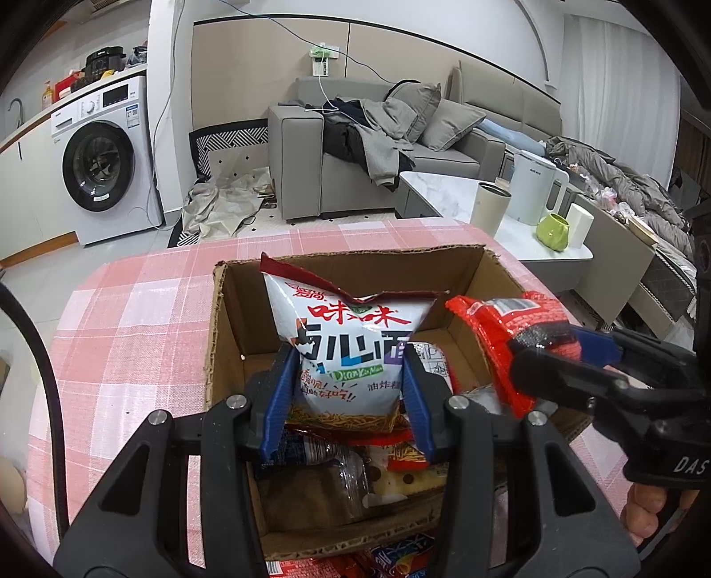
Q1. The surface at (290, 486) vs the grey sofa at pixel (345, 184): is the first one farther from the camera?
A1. No.

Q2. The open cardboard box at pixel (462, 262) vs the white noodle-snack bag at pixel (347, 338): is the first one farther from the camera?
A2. Yes.

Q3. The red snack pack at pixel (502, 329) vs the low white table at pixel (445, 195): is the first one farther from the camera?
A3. No.

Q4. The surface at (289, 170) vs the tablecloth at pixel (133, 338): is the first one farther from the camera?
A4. Yes.

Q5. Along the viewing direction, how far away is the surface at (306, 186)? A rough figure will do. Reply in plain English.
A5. The surface at (306, 186) has a depth from the camera of 157 centimeters.

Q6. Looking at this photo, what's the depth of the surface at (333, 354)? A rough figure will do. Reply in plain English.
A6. The distance from the camera to the surface at (333, 354) is 11 centimeters.

